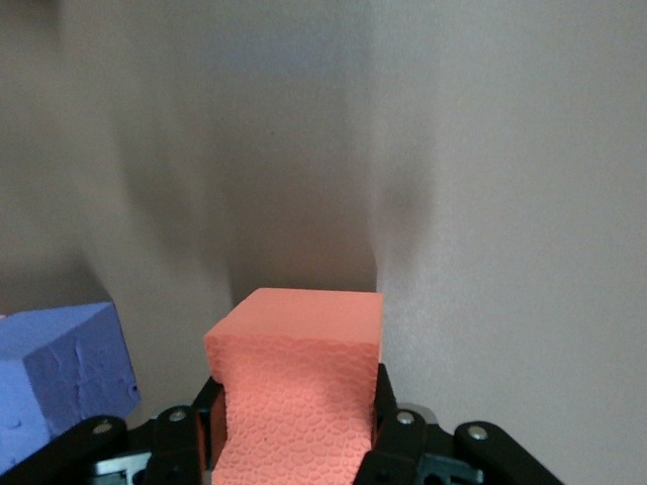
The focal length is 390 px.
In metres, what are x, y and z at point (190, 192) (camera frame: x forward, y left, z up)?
(0.189, 0.066, 0.026)

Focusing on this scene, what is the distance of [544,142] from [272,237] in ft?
0.429

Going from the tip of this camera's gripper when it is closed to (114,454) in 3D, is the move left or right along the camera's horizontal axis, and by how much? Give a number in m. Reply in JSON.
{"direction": "left", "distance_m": 0.046}

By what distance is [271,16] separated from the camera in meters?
0.166

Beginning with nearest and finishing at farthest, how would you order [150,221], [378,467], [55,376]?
[378,467] < [55,376] < [150,221]

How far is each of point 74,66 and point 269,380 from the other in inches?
6.57

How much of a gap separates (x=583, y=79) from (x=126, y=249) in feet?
0.738

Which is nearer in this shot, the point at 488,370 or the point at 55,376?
the point at 55,376

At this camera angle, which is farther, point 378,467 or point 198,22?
point 198,22

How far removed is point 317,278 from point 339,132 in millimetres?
70

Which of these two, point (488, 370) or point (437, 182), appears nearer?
point (437, 182)

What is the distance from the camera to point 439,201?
0.594 feet

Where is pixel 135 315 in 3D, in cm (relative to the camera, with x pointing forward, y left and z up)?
(20.9, 10.2, -3.7)

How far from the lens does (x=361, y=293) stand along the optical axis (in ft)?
0.586

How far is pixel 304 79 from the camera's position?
172mm

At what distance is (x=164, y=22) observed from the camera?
17.0 centimetres

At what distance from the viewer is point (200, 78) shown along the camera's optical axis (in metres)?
0.175

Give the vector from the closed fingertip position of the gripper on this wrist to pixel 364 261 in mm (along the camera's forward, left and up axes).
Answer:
(27, -29, 55)

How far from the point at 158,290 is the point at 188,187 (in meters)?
0.058

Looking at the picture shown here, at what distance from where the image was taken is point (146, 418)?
8.90 inches

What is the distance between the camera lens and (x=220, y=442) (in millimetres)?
133

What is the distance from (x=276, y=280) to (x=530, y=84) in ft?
0.475

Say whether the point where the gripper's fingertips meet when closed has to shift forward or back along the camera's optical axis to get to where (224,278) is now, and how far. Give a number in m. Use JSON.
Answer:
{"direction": "forward", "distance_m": 0.035}

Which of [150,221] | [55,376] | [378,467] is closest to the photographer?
[378,467]

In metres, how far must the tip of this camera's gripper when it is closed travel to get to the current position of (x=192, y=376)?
0.083

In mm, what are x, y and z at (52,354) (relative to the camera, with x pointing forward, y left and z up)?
(167, 118, -46)

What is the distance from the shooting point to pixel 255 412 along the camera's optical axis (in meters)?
0.135
